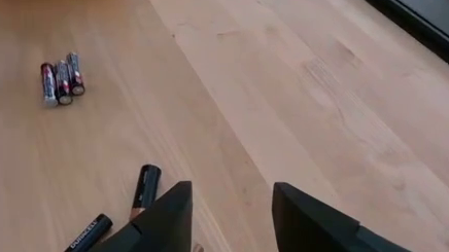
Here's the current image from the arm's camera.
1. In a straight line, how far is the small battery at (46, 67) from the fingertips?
about 218 millimetres
